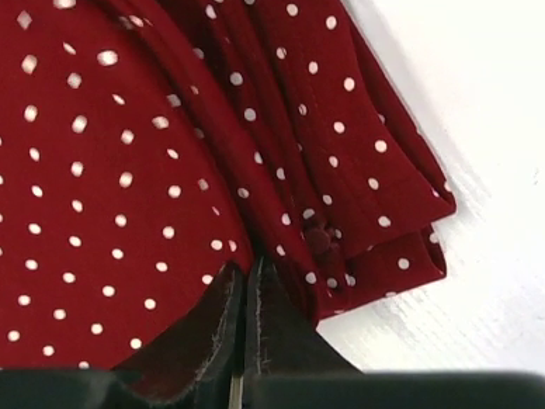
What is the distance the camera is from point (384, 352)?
6.90 inches

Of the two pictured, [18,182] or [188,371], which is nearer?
[188,371]

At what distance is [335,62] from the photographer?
13.7cm

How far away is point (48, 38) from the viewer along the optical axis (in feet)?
0.477

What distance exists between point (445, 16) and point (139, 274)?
10.9cm

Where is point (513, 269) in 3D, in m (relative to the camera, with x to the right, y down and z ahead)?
(0.067, 0.018, 0.156)

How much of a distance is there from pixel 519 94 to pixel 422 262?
1.94 inches

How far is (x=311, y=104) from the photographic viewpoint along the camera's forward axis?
0.141 metres

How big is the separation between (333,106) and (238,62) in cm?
2.6

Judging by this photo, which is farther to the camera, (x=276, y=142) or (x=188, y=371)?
(x=276, y=142)

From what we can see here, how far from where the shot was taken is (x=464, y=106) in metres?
0.146

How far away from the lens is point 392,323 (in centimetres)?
17.1

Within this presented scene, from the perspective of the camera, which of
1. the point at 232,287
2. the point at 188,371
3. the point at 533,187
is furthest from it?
the point at 533,187

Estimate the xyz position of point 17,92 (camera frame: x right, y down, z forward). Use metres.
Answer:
(-0.070, -0.031, 0.154)

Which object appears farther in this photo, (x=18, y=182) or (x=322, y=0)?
(x=18, y=182)

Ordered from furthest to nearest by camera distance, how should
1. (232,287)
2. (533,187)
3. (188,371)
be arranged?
(533,187) > (232,287) > (188,371)

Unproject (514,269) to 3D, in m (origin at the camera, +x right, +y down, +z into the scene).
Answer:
(0.067, 0.018, 0.156)

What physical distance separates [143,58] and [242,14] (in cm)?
2.7

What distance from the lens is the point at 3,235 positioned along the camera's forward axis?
0.573 ft

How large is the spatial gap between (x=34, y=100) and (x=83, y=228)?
38mm

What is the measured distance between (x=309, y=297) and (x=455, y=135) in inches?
2.27

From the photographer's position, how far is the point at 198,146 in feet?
0.478

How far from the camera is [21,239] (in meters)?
0.173
